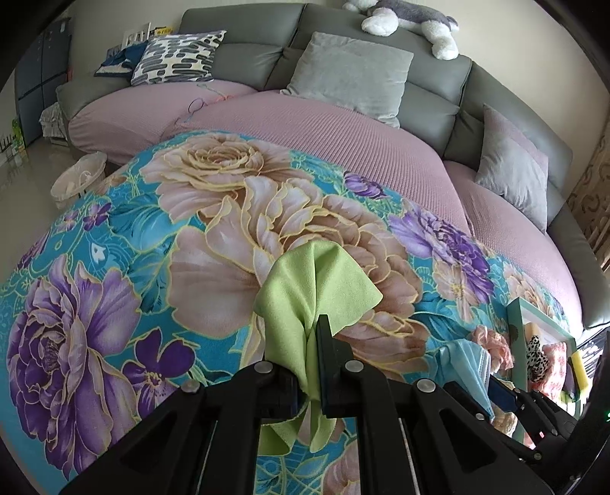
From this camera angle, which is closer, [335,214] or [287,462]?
[287,462]

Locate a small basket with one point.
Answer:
(77, 178)

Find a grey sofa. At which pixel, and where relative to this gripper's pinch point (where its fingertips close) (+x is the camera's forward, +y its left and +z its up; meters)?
(431,88), offset (0.511, -0.511, 0.737)

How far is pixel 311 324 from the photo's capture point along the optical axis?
10.6cm

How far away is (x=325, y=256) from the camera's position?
127 millimetres

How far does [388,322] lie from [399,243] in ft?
0.384

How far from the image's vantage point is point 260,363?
8.2 cm

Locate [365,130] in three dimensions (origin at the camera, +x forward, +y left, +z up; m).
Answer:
(0.517, -0.156, 0.338)

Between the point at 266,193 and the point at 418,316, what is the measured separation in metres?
0.222

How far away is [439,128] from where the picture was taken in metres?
0.690

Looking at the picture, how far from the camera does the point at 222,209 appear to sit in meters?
0.240

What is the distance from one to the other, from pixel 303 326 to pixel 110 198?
0.948 feet

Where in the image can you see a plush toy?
(408, 23)

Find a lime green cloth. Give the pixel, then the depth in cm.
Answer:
(316,281), 12.1 cm

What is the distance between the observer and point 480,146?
2.108ft

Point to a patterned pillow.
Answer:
(175,57)

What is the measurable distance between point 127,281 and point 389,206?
0.342 metres

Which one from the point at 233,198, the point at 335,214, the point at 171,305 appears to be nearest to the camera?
the point at 171,305

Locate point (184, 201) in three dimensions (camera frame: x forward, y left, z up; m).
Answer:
(0.231, 0.133, 0.068)

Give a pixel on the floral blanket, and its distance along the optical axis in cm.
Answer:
(114, 304), 15.4 cm

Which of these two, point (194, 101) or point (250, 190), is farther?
point (194, 101)

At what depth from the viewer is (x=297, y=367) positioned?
0.082 metres

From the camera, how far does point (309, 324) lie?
0.106 meters
